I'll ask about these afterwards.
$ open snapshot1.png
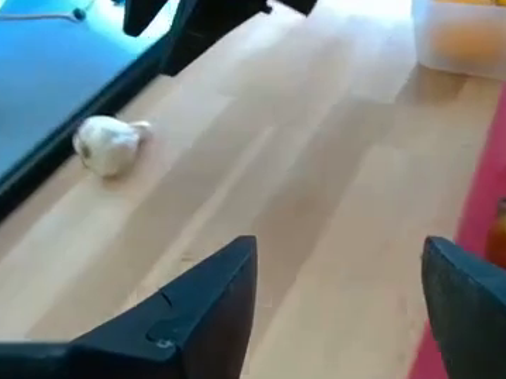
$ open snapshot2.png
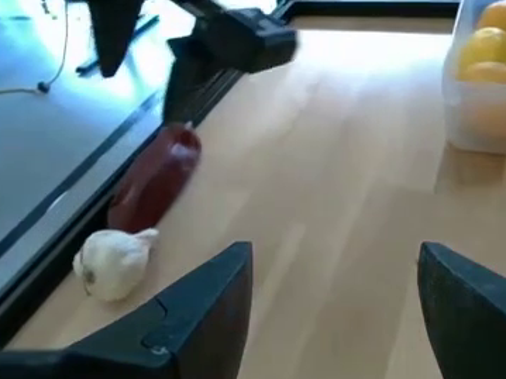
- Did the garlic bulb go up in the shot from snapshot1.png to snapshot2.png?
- No
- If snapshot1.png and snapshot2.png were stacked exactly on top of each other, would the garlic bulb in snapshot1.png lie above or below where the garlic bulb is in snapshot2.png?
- Above
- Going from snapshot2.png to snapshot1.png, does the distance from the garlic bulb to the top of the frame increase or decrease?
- Decrease
